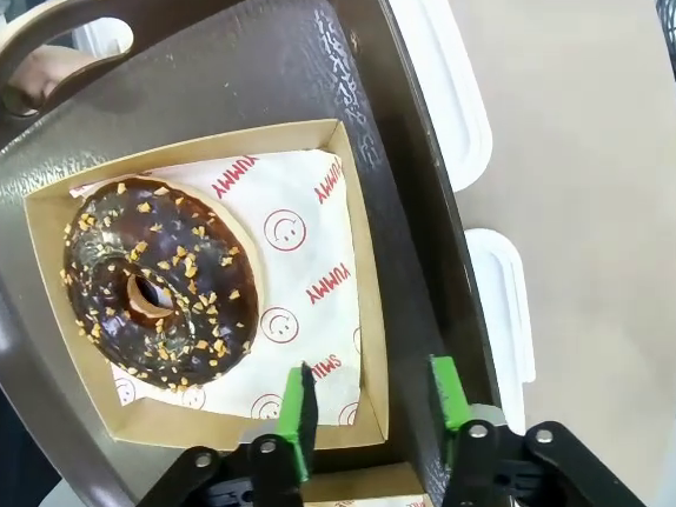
The actual distance between the chocolate donut seen at (160, 284) and pixel (516, 492) is close to 14 cm.
The distance from the camera to pixel (211, 117) is 18 cm.
The estimated depth of the chocolate donut seen at (160, 284) from the camera is 16 cm.
Going straight from pixel (644, 98) to pixel (595, 65) covers 7 cm.
Of pixel (516, 492) and pixel (644, 98), the camera is closer to pixel (516, 492).
Pixel (621, 172) sits deeper in the scene than pixel (226, 105), by 19 cm.
